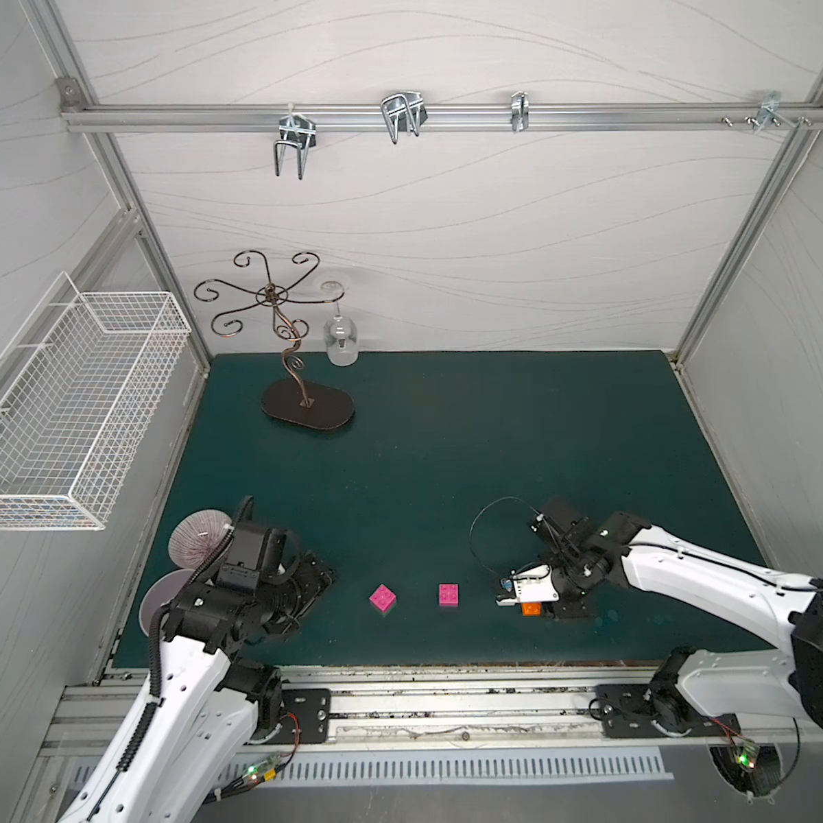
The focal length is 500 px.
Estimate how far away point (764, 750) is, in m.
0.723
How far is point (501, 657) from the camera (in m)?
0.806
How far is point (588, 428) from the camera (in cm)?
111.3
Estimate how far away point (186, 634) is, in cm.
51.6
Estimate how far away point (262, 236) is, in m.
1.044
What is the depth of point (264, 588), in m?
0.630
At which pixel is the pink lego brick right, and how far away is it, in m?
(448, 594), 0.851 m
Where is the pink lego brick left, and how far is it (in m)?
(383, 599), 0.828 m
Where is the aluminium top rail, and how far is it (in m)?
(74, 118), 0.788 m
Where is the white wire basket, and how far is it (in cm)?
(49, 438), 69.2 cm
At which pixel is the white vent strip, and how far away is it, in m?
(291, 768), 0.712 m
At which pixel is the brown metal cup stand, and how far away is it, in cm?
(296, 402), 111.6 cm
